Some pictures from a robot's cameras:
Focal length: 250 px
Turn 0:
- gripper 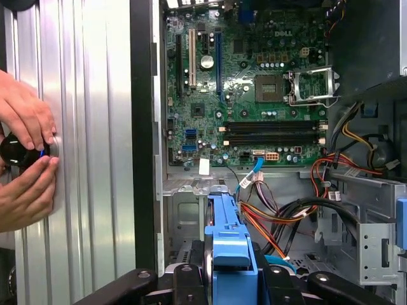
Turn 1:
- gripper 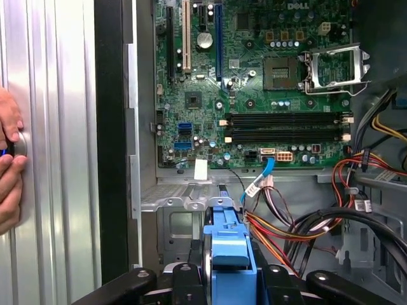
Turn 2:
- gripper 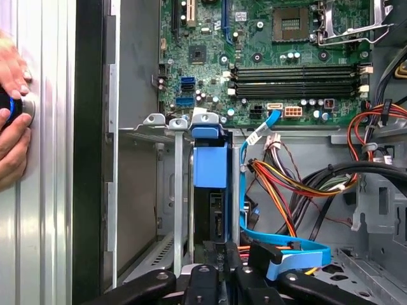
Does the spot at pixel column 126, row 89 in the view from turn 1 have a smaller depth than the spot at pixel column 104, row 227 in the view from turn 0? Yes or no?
yes

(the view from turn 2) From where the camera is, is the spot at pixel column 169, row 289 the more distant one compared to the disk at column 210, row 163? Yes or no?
no

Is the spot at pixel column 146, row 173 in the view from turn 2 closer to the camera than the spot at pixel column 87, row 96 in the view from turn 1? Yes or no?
yes

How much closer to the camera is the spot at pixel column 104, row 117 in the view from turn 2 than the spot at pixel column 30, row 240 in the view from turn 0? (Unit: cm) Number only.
25.9

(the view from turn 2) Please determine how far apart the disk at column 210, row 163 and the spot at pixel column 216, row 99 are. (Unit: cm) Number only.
15.6

